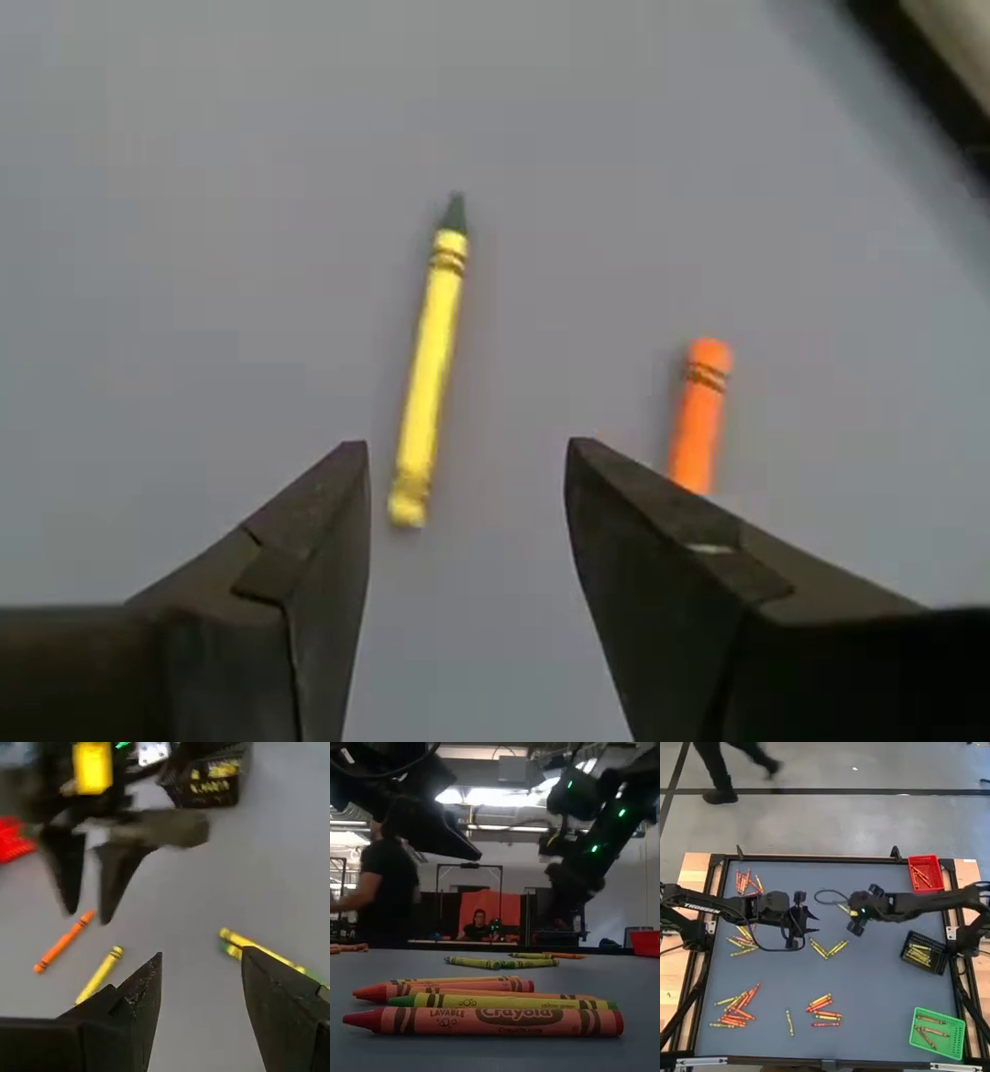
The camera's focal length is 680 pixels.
Operator: Compared with the jaws, is the orange crayon at (x=694, y=415) on the left or the right?
Robot: right
Operator: The lone yellow crayon at (x=429, y=359) — how far ahead of the fingertips along the approach axis? In mm, please. Digits only.
Robot: 66
Operator: how far left-right is the lone yellow crayon at (x=429, y=359) relative to the hand
In mm, please.
Robot: 4 left
